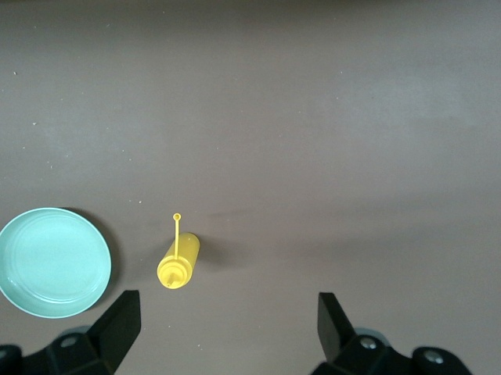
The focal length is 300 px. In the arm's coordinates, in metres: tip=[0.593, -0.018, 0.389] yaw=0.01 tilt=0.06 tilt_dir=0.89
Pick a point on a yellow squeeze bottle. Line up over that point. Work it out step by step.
Yellow squeeze bottle: pixel (174, 271)
Spot straight below the gripper: (235, 207)
Gap right in the image ~ -0.083 m
Gap up in the image ~ -0.066 m
Image right, in the arm's axes = (cos(yaw), sin(yaw)) = (cos(0.01), sin(0.01)) = (1.000, 0.010)
Image up, in the arm's axes = (-sin(yaw), cos(yaw)) = (-0.010, 1.000)
Move = gap right * image right + gap up * image up = -0.083 * (1.000, 0.010) + (-0.066) * (-0.010, 1.000) = (-0.082, -0.067) m
Target = tip + move = (0.593, -0.018) + (-0.082, -0.067) = (0.511, -0.085) m
Length of the move = sqrt((-0.082)**2 + (-0.067)**2) = 0.106 m
Already lined up (within 0.02 m)? 0.106 >= 0.02, so no
